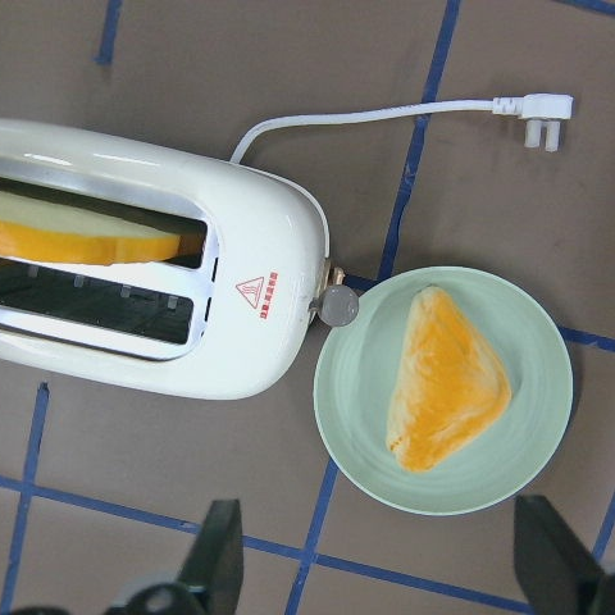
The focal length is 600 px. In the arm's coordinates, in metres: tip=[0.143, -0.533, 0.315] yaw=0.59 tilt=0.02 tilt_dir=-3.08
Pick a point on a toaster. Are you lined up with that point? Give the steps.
Toaster: at (208, 326)
Spot straight below the gripper: (354, 341)
Error right in the picture ≈ -0.079 m
Error up in the picture ≈ 0.033 m
Picture right, in the arm's axes = (cos(yaw), sin(yaw)) = (cos(0.59), sin(0.59)) = (0.831, 0.556)
Picture up, in the arm's axes = (-sin(yaw), cos(yaw)) = (-0.556, 0.831)
Move = error right · picture right + error up · picture up = -0.079 · (0.831, 0.556) + 0.033 · (-0.556, 0.831) = (-0.084, -0.017) m
New position = tip + move = (0.143, -0.533) + (-0.084, -0.017) = (0.059, -0.550) m
Distance to move = √((-0.084)² + (-0.017)²) = 0.086 m
Lined up (within 0.02 m)? 0.086 ≥ 0.02, so no
